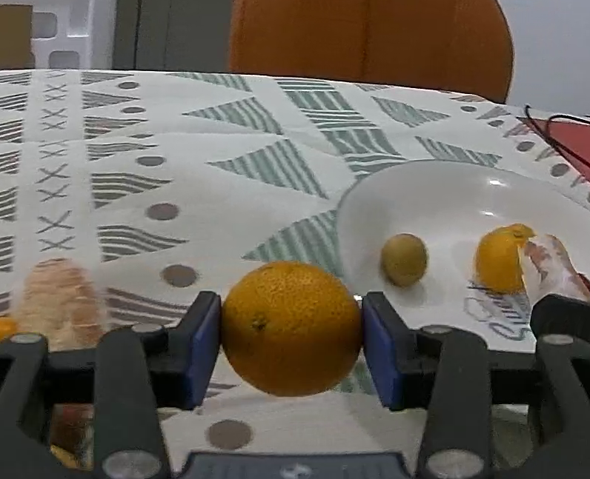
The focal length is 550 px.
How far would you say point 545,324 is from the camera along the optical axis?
0.583ft

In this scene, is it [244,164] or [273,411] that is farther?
[244,164]

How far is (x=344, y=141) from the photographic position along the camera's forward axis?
0.414 metres

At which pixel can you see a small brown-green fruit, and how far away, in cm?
(405, 259), 28.2 cm

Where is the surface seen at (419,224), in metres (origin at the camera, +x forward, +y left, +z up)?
(0.320, -0.073, 0.008)

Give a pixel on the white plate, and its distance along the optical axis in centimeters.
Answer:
[449, 198], 33.4 centimeters

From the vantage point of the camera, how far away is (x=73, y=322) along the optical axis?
0.688 ft

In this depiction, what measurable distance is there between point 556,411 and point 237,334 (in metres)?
0.082

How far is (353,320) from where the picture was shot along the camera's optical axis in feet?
0.455

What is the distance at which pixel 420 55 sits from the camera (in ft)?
2.619

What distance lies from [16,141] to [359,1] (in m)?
0.567

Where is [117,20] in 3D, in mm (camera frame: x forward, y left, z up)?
(1495, 535, 645)

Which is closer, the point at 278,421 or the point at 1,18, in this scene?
the point at 278,421

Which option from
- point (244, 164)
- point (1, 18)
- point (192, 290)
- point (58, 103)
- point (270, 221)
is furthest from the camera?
point (1, 18)

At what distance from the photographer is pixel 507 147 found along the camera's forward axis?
1.519ft

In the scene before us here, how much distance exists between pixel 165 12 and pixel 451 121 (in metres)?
1.292

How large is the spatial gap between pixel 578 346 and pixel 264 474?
2.57 inches

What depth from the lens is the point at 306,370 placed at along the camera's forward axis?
0.135 meters

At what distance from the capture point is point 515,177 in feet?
1.131

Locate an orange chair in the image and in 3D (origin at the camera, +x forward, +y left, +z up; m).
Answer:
(368, 6), at (0.755, -0.109, 0.341)
